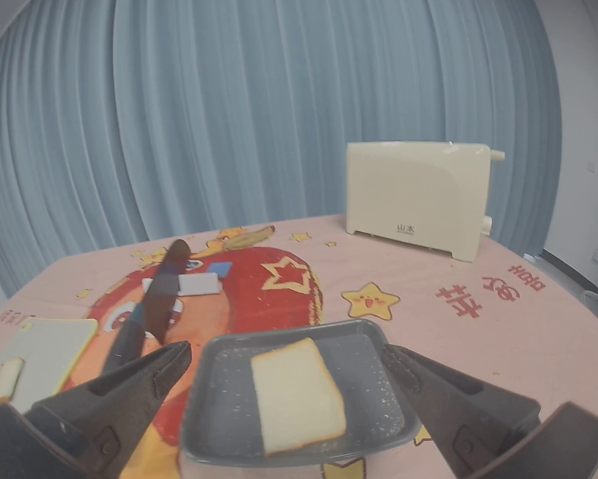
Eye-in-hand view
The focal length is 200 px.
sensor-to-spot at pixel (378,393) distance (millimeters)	118
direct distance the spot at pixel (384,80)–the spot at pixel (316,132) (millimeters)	407
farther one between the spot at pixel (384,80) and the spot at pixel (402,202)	spot at pixel (384,80)
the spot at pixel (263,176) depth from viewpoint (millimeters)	879
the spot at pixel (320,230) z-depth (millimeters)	401
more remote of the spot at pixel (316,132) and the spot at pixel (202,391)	spot at pixel (316,132)
